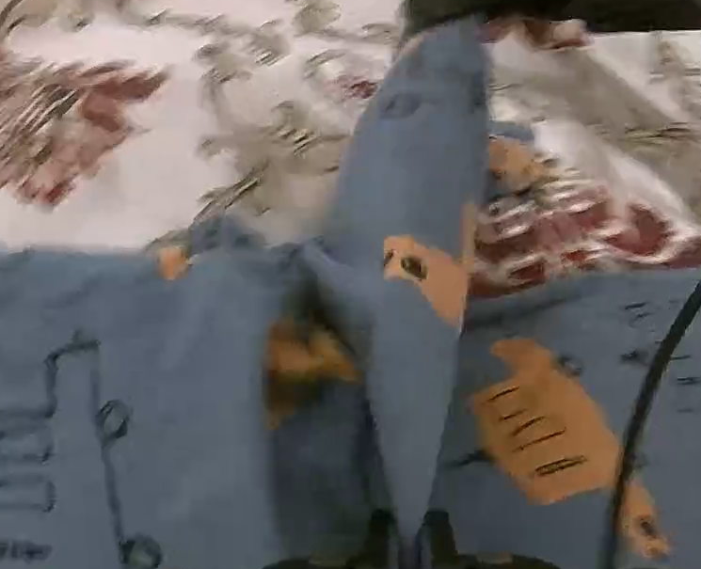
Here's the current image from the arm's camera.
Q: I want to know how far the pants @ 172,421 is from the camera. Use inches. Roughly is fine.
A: 7 in or so.
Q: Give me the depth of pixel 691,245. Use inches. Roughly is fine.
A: Pixel 691,245 sits about 13 in away.
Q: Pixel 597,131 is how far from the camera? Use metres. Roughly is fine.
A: It's about 0.41 m away.
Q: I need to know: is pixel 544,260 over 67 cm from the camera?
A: No.
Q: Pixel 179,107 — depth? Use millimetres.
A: About 347 mm.
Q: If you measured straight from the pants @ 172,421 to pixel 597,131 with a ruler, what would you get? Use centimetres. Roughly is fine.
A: 33 cm
